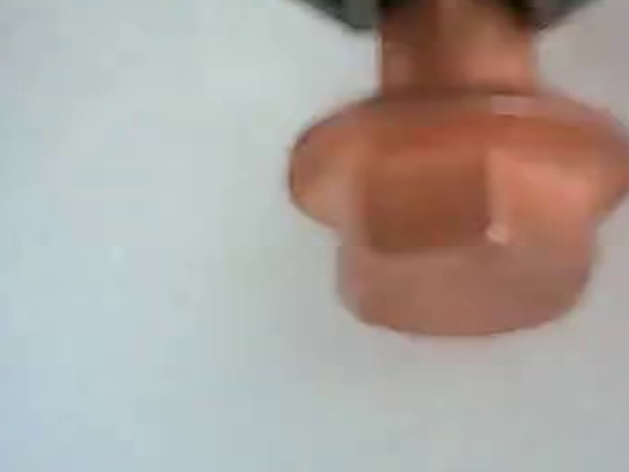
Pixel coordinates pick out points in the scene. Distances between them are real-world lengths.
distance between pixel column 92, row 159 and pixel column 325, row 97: 0.038 m.
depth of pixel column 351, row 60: 0.133 m.
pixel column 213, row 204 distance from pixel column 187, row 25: 0.028 m.
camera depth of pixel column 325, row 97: 0.133 m.
